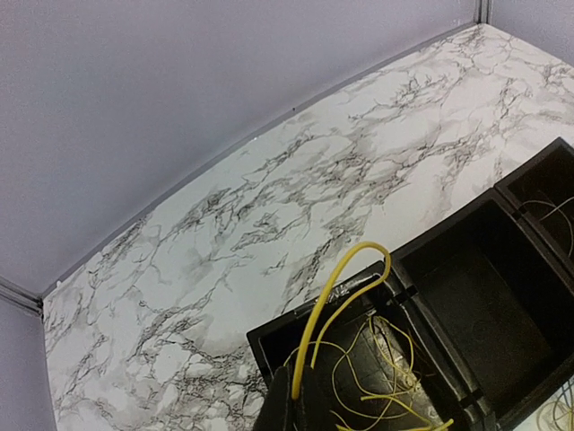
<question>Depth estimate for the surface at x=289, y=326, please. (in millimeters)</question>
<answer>221 mm</answer>
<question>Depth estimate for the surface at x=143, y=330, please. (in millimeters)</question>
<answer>341 mm</answer>
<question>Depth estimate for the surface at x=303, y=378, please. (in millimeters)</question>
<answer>80 mm</answer>
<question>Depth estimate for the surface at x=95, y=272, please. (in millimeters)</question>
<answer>424 mm</answer>
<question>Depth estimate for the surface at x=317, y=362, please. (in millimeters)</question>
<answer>265 mm</answer>
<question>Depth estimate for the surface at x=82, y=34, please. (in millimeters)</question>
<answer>258 mm</answer>
